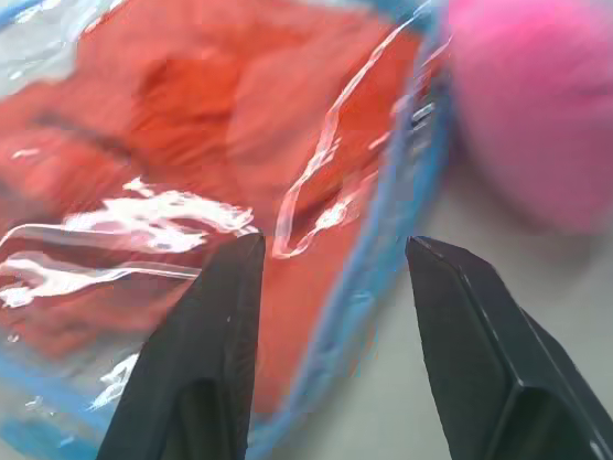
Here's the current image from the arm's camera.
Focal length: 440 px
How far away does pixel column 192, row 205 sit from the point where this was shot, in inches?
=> 6.6 inches.
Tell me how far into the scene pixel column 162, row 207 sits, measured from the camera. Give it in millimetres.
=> 167 millimetres.
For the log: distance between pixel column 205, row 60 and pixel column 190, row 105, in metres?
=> 0.028 metres.
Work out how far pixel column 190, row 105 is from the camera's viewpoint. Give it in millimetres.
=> 189 millimetres.
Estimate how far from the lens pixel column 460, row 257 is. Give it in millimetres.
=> 78 millimetres.
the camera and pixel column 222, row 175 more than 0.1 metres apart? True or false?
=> True.
